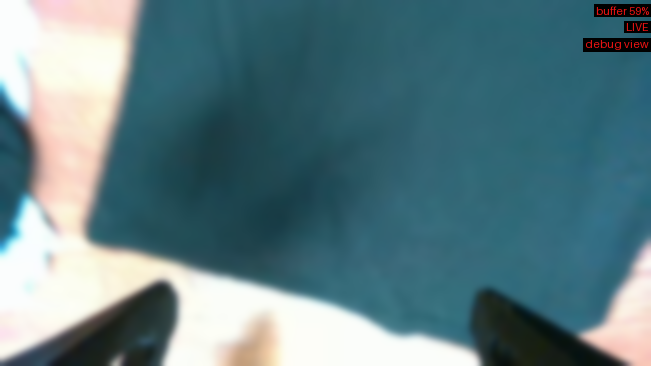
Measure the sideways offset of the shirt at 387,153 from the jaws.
52 mm right
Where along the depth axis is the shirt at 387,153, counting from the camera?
281 mm
